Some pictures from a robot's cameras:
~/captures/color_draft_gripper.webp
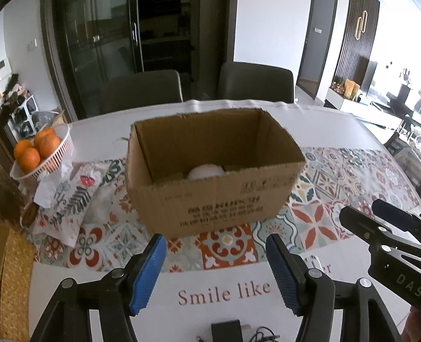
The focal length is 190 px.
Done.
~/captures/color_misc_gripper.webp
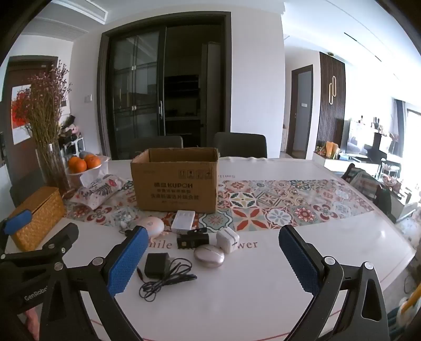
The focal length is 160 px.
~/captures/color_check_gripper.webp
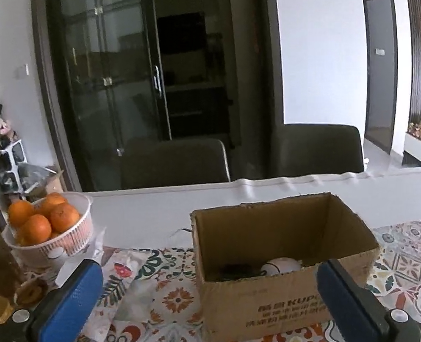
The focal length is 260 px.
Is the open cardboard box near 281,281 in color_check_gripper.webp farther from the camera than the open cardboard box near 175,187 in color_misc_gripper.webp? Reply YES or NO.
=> NO
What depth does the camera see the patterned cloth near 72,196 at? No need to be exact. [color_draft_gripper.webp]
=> 12 in
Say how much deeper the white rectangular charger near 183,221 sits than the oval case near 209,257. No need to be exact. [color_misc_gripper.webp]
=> 4 in
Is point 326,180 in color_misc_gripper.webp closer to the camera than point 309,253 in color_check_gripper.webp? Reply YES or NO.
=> NO
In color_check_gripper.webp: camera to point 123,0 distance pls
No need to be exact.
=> 53 in
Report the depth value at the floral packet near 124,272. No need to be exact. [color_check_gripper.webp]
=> 17 in
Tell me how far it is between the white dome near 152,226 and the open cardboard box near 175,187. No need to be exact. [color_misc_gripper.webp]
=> 5 in
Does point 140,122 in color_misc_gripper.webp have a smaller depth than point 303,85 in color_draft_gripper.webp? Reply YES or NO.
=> YES
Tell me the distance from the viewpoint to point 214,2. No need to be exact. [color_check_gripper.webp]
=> 59 in
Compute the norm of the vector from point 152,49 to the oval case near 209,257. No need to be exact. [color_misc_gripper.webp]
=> 80 in
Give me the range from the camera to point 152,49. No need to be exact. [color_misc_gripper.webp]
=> 50 in
